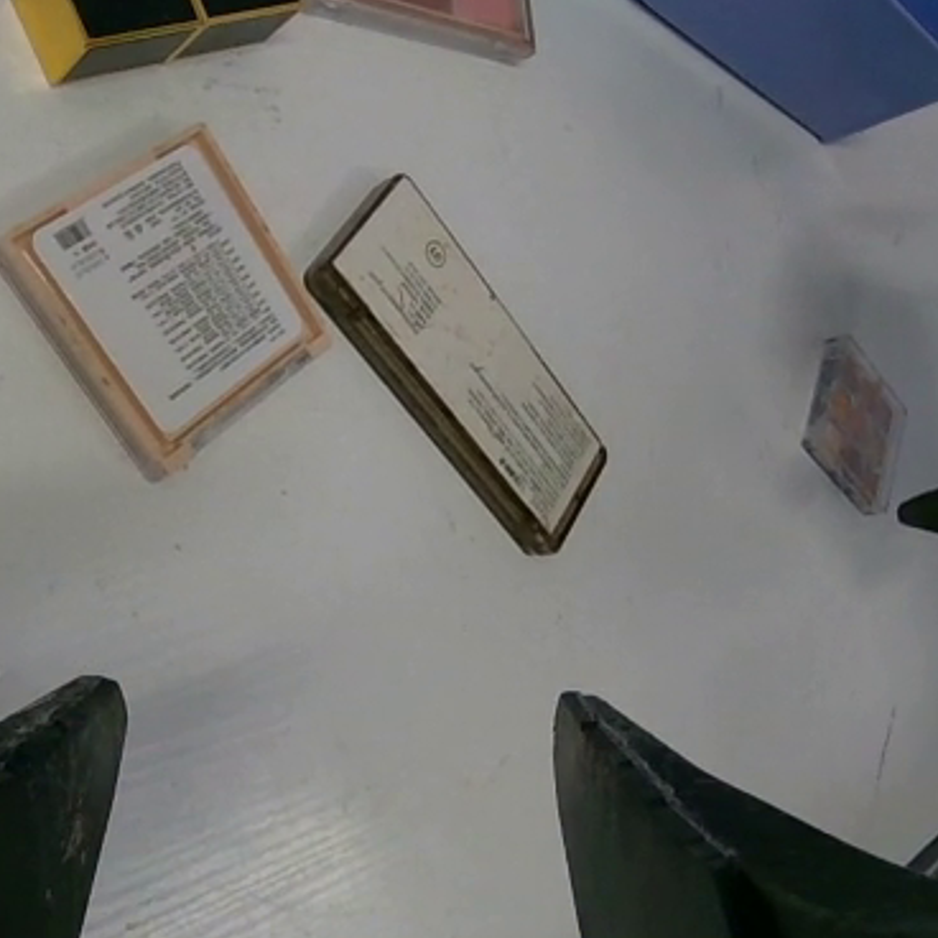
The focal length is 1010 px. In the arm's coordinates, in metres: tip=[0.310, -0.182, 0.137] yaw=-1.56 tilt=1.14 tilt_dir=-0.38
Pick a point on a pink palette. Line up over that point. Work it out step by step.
Pink palette: at (470, 14)
Where the gripper would land: (29, 708)
Offset right in the image ≈ 0.133 m
Offset up in the image ≈ 0.238 m
Image right, in the arm's axes = (cos(yaw), sin(yaw)) = (cos(-1.56), sin(-1.56)) = (0.011, -1.000)
Image up, in the arm's axes = (-sin(yaw), cos(yaw)) = (1.000, 0.011)
Move = offset right × image right + offset up × image up = 0.133 × (0.011, -1.000) + 0.238 × (1.000, 0.011) = (0.239, -0.130) m
New position = tip + move = (0.310, -0.182) + (0.239, -0.130) = (0.549, -0.312) m
Length of the move = √(0.239² + (-0.130)²) = 0.272 m
Lined up already (within 0.02 m)? 0.272 ≥ 0.02, so no
